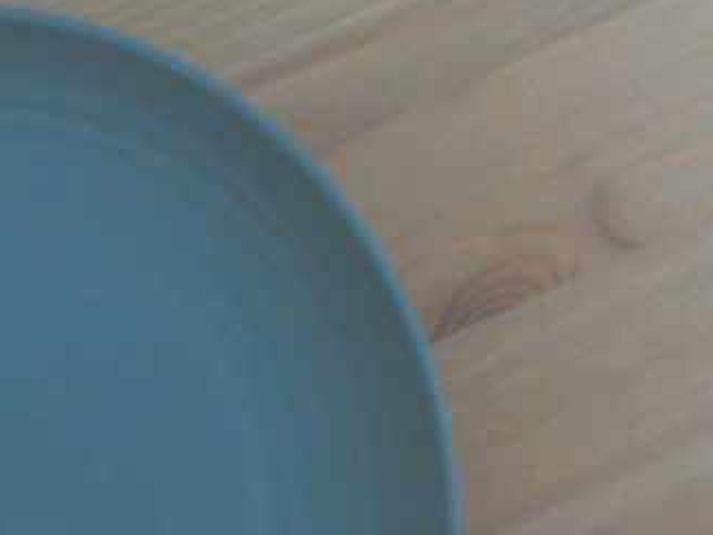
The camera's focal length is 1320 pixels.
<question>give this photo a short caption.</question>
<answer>blue plate on a wooden table</answer>
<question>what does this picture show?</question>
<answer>part of a round blue plate with a raised rim, sitting on a light wooden surface with some knots in it.</answer>
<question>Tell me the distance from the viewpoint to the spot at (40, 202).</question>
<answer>27.9 cm.</answer>
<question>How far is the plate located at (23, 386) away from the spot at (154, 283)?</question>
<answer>3.4 cm.</answer>
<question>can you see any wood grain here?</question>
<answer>yes, there's wood grain running across the surface.</answer>
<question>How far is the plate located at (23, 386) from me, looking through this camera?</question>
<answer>27.8 cm.</answer>
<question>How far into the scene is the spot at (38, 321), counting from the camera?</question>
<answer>27.9 cm.</answer>
